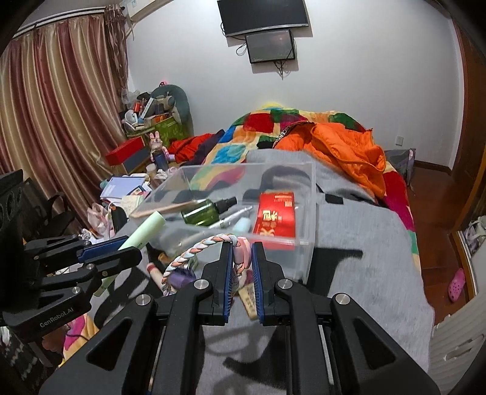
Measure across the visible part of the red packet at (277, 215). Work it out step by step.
Physical size ≈ 5.4 cm
Edges: (257, 215), (294, 215)
Size in the image = 294 − 257 = 37 px
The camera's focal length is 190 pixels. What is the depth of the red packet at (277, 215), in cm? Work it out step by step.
Distance = focal length × physical size ÷ size in the image = 190 × 5.4 ÷ 37 = 27.7 cm
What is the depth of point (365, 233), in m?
0.226
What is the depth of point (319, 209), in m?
0.289
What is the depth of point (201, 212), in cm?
29.6
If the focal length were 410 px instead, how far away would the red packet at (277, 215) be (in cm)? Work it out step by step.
Distance = focal length × physical size ÷ size in the image = 410 × 5.4 ÷ 37 = 59.8 cm
